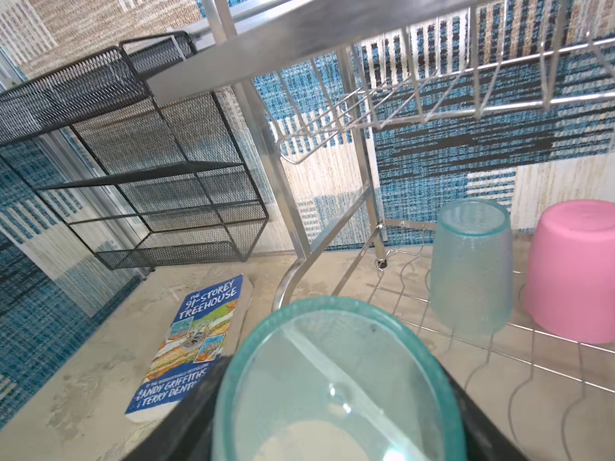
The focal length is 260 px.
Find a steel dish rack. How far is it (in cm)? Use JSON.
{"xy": [318, 37], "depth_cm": 7.4}
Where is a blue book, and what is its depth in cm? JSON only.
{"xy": [202, 335], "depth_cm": 39.9}
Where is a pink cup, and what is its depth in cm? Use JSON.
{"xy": [587, 263], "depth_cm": 20.5}
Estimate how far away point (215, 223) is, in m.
0.581
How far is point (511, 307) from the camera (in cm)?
25.3
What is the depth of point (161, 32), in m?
0.395
